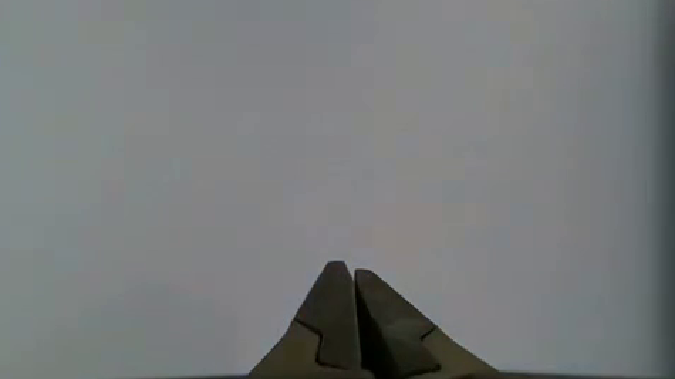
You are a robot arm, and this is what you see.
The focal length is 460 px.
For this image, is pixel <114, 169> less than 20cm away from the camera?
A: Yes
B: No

B

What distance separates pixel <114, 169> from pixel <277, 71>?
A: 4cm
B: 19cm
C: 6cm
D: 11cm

D

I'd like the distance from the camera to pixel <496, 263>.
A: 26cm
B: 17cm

A

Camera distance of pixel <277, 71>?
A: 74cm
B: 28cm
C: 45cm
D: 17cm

B

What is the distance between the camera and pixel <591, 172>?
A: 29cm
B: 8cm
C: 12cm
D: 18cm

A

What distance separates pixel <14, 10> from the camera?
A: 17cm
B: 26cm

B

